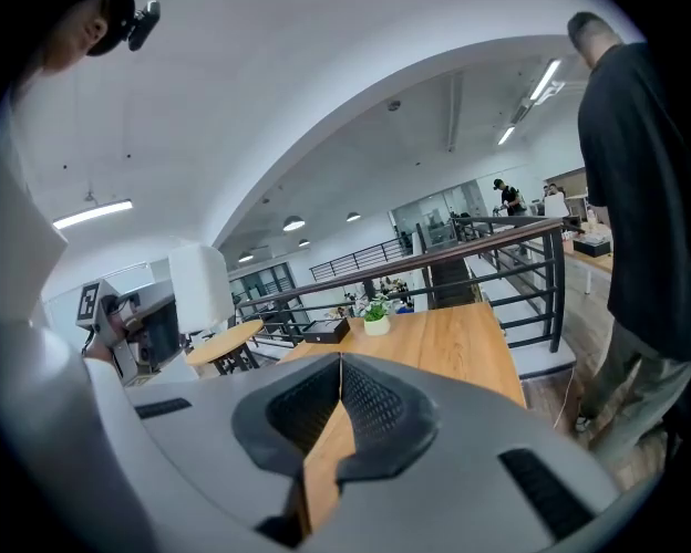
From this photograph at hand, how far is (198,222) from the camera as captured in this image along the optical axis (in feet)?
9.291

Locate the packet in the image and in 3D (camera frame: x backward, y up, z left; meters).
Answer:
(200,287), at (-0.159, -0.013, 0.168)

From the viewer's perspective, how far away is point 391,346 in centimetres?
66.1

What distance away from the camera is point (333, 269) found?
7494mm

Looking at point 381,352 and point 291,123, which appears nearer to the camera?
point 381,352

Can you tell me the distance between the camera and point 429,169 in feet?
15.590

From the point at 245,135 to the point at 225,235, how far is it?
1579 mm

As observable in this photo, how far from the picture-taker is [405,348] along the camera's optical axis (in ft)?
2.007

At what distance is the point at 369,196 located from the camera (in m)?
5.976

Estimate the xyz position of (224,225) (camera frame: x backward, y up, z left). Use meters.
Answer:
(-2.077, 0.749, 1.774)

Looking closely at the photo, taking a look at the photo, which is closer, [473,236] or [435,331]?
[435,331]

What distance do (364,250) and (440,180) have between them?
3.831 metres

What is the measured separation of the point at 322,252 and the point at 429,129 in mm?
6118

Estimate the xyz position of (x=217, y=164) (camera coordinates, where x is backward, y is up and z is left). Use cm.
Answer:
(-185.1, 168.3, 192.0)

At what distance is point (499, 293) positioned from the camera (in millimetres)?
1704

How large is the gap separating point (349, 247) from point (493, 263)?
543.7 centimetres

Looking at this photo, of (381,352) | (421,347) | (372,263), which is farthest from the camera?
(372,263)

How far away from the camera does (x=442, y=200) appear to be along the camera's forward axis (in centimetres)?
541.4
